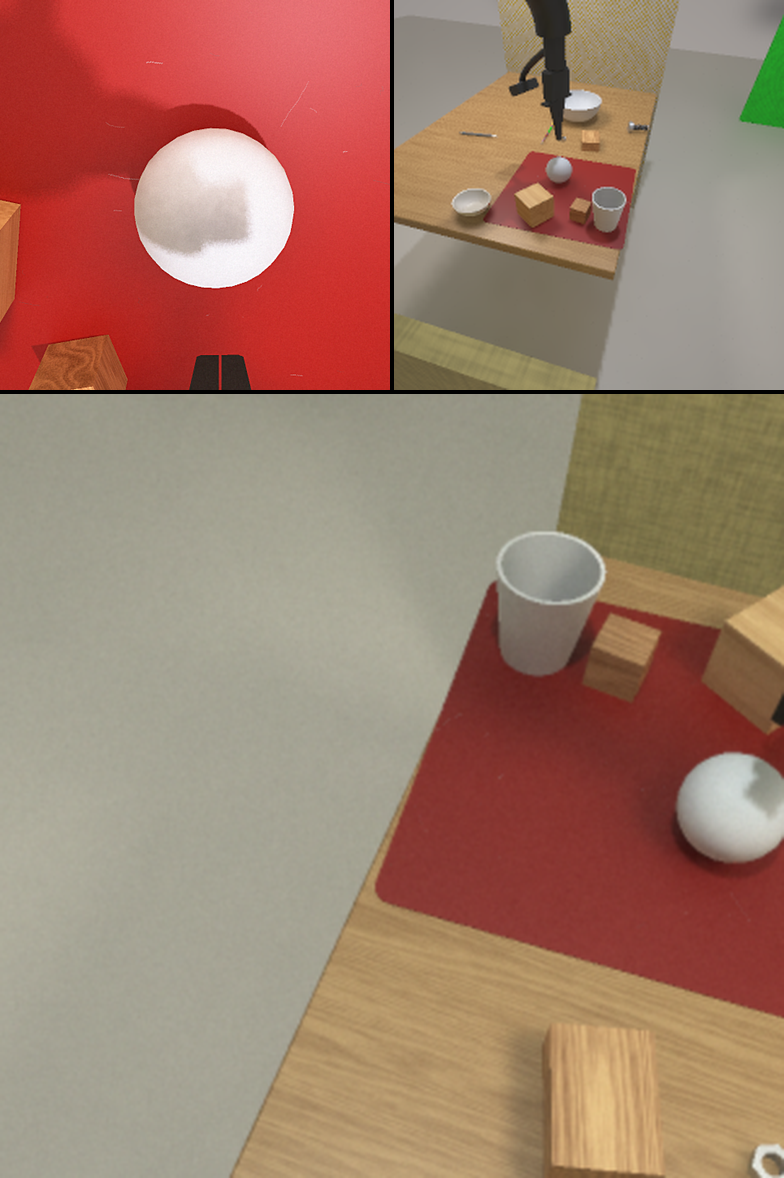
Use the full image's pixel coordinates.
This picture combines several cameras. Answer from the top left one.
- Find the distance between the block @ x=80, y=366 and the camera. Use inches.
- That's 10.3 in.
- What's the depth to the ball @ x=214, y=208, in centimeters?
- I'd estimate 16.7 cm.
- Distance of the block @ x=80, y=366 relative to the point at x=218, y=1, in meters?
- Somewhere around 0.199 m.
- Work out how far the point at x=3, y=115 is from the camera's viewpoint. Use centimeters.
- 22.2 cm or so.
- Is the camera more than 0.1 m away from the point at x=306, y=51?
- yes
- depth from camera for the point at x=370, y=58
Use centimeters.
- The point at x=370, y=58 sits about 20.2 cm away.
